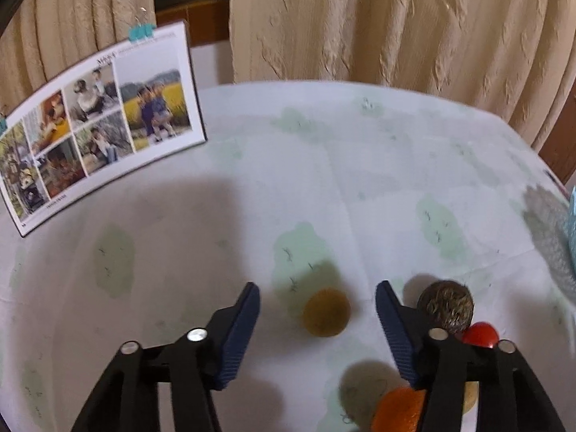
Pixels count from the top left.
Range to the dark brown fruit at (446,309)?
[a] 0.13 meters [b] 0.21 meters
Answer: a
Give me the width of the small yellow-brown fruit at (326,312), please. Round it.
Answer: 0.03 meters
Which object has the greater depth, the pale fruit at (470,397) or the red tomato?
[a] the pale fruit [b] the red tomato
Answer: b
